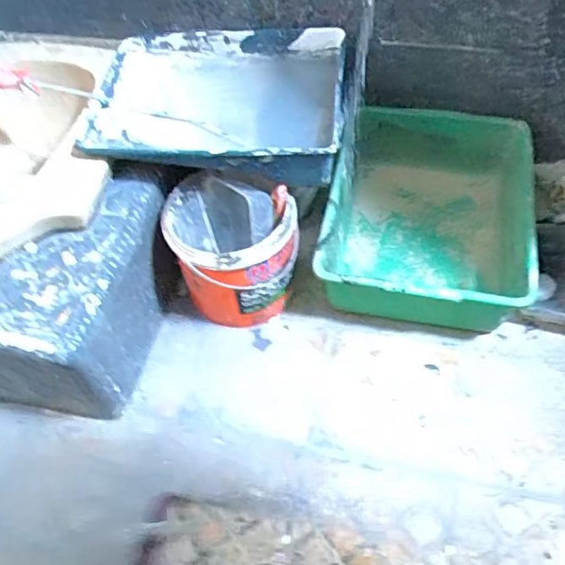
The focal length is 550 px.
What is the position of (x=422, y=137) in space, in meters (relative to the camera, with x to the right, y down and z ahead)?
(0.257, -0.266, 1.004)

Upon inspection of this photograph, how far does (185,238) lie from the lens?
31.71 inches

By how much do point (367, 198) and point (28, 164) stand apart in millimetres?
613

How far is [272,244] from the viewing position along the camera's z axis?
73.9 cm

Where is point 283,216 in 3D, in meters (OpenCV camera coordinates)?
(0.002, -0.090, 0.747)

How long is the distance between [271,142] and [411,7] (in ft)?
1.082

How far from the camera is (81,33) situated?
1.018 m

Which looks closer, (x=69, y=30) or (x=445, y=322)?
(x=445, y=322)

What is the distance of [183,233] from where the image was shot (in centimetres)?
80.3

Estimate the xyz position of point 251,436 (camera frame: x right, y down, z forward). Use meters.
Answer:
(-0.043, 0.217, 0.776)

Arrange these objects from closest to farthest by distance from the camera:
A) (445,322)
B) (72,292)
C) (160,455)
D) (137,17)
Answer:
(72,292) → (160,455) → (445,322) → (137,17)

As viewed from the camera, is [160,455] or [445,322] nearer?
[160,455]

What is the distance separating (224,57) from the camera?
2.918ft

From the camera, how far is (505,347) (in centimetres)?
82.4

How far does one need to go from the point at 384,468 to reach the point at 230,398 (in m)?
0.238

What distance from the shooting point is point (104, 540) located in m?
0.684

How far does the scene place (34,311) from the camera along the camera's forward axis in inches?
26.76

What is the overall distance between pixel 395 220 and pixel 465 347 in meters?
0.266

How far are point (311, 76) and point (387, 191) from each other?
0.261 meters

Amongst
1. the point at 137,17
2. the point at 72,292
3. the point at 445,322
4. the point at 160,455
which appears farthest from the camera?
the point at 137,17

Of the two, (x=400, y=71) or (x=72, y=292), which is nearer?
(x=72, y=292)

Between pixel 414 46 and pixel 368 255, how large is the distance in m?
0.349

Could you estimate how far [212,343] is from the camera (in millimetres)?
861
